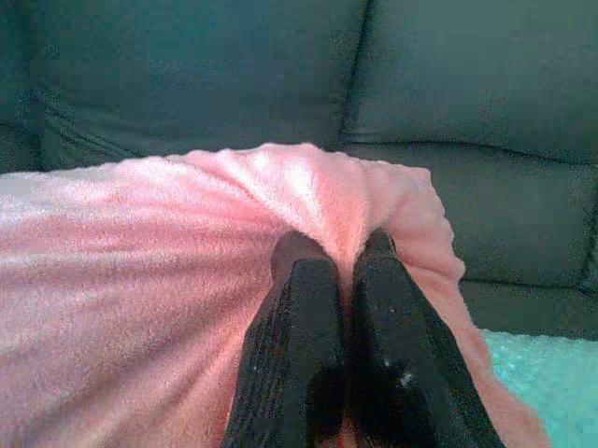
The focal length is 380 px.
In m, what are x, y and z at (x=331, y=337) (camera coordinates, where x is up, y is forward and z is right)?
(-0.019, 0.060, 0.005)

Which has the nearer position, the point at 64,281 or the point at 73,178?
the point at 64,281

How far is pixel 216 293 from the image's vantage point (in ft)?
0.33

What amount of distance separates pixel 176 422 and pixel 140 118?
21.22 inches

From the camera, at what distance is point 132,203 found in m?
0.12

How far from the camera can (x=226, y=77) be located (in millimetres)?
530

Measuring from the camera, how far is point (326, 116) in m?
0.61

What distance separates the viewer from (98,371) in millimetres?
82

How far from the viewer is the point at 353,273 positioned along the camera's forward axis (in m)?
0.08

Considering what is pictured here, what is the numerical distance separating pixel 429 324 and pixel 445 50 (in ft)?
2.03

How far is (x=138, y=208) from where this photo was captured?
0.11 metres

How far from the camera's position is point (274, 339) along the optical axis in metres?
0.06

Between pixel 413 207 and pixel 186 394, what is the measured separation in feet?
0.31

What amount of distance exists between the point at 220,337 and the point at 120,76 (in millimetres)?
538

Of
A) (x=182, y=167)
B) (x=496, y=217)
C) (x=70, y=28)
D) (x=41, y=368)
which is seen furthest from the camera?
(x=496, y=217)

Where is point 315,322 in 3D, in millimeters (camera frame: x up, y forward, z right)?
(-17, 63, 2)

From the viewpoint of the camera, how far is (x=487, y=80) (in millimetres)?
592

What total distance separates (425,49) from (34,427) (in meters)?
0.64

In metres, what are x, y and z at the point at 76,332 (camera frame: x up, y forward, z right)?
(-0.026, 0.085, -0.052)

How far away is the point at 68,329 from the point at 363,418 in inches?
2.67

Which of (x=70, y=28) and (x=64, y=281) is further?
(x=70, y=28)

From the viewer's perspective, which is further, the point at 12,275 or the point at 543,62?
the point at 543,62

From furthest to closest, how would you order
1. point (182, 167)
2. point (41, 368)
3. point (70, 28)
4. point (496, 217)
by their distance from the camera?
point (496, 217)
point (70, 28)
point (182, 167)
point (41, 368)
